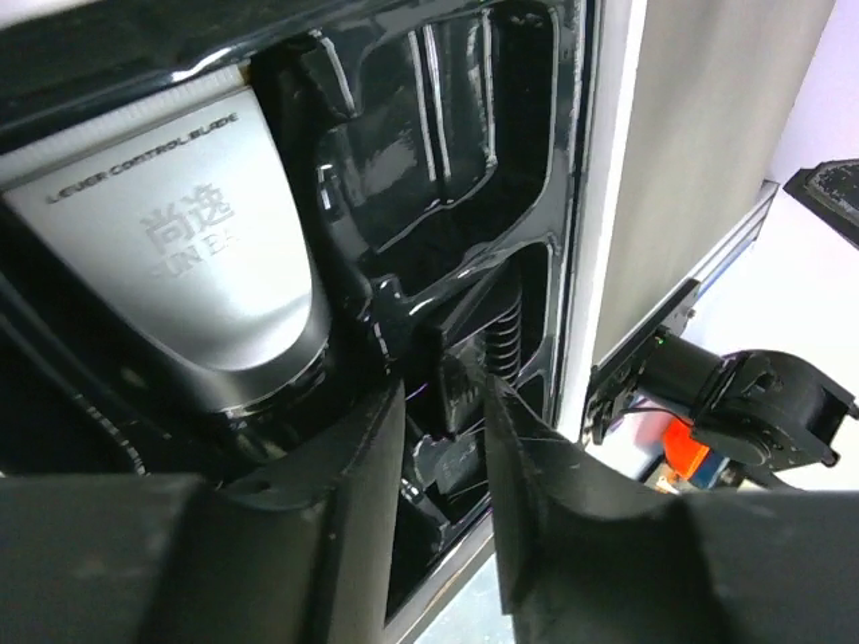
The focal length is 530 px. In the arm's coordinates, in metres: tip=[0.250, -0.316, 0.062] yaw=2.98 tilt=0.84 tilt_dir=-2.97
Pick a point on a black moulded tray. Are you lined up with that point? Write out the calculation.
Black moulded tray: at (470, 121)
Going straight down, the gripper lands at: (439, 390)
Gap right in the image ~ 0.015 m
Gap up in the image ~ 0.070 m
Image right, in the arm's axes = (cos(yaw), sin(yaw)) = (cos(2.98), sin(2.98)) = (-0.987, 0.161)
Image up, in the arm's axes = (-sin(yaw), cos(yaw)) = (-0.161, -0.987)
Move = gap right * image right + gap up * image up = 0.015 * (-0.987, 0.161) + 0.070 * (-0.161, -0.987) = (-0.026, -0.067) m
New position = tip + move = (0.250, -0.316) + (-0.026, -0.067) = (0.224, -0.383) m
Distance to move = sqrt((-0.026)**2 + (-0.067)**2) = 0.072 m
Lined up (within 0.02 m)? 0.072 >= 0.02, so no
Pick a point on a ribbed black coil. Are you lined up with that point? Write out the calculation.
Ribbed black coil: at (503, 336)
Going straight down, the gripper lands at: (439, 390)
Gap right in the image ~ 0.023 m
Gap up in the image ~ 0.009 m
Image right, in the arm's axes = (cos(yaw), sin(yaw)) = (cos(2.98), sin(2.98)) = (-0.987, 0.161)
Image up, in the arm's axes = (-sin(yaw), cos(yaw)) = (-0.161, -0.987)
Move = gap right * image right + gap up * image up = 0.023 * (-0.987, 0.161) + 0.009 * (-0.161, -0.987) = (-0.024, -0.005) m
New position = tip + move = (0.250, -0.316) + (-0.024, -0.005) = (0.226, -0.321) m
Distance to move = sqrt((-0.024)**2 + (-0.005)**2) = 0.025 m
Lined up (within 0.02 m)? 0.025 >= 0.02, so no
